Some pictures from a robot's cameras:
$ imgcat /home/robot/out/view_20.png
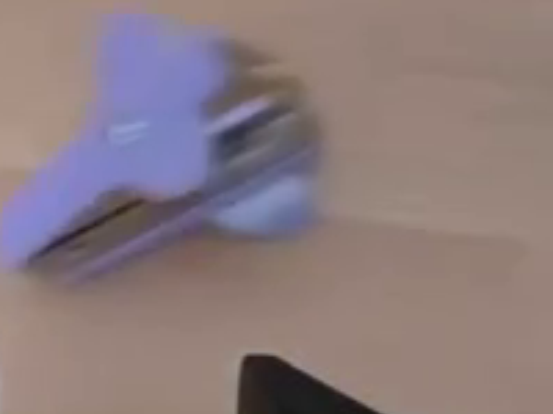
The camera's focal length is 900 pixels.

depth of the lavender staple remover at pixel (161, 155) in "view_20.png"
Estimated at 14.5 centimetres.
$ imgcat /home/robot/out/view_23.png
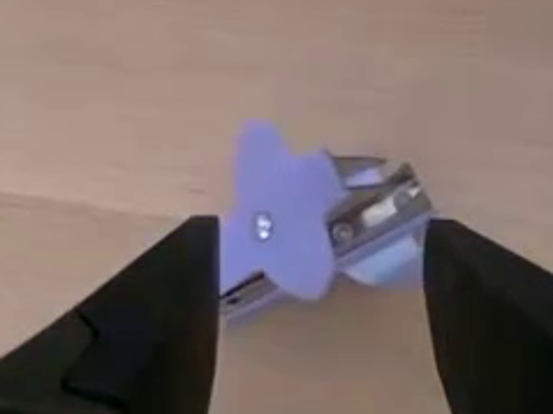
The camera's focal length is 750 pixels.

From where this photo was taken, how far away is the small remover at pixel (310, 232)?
Roughly 14.9 centimetres from the viewpoint.
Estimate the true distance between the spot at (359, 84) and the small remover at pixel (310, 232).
~4.1 centimetres
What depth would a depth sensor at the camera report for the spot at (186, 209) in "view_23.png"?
About 17.2 centimetres from the camera.
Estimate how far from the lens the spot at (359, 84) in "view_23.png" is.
17.0 centimetres.
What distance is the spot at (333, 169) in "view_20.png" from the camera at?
17.1 centimetres from the camera.
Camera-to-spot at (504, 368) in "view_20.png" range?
About 16.2 centimetres from the camera.
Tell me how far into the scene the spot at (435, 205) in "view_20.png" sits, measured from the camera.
The spot at (435, 205) in "view_20.png" sits about 17.0 centimetres away.
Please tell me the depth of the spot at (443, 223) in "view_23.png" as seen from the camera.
That's 10.7 centimetres.
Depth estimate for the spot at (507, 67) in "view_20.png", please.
It's about 17.7 centimetres away.
